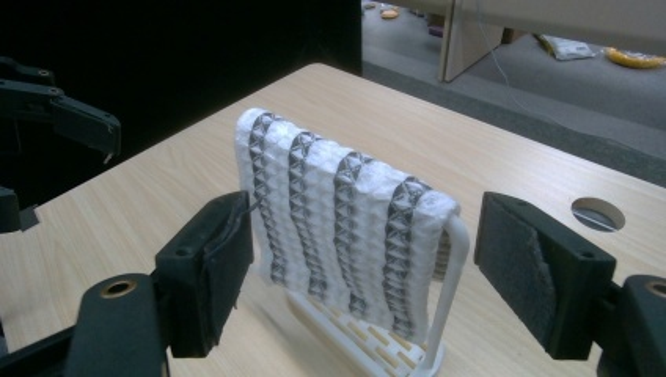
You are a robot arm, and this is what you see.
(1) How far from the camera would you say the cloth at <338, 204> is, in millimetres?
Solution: 182 mm
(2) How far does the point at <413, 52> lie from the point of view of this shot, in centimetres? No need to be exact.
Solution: 201 cm
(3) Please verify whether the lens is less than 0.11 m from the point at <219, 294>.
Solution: yes
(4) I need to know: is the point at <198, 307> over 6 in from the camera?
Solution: no
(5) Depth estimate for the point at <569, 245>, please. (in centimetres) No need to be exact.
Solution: 7 cm
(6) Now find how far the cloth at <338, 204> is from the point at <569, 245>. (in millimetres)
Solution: 122 mm
